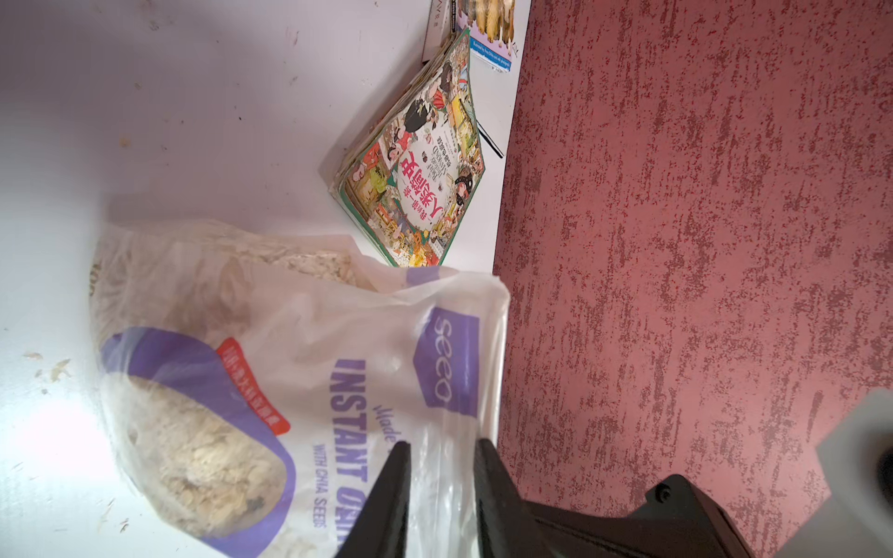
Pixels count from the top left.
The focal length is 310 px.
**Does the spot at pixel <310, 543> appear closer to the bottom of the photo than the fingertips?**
Yes.

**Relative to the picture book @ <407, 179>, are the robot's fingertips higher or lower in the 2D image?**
In the 2D image, the robot's fingertips appear lower than the picture book @ <407, 179>.

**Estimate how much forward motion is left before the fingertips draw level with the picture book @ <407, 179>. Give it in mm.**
282 mm ahead.

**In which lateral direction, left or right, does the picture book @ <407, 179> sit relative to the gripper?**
Going by the photo, left.

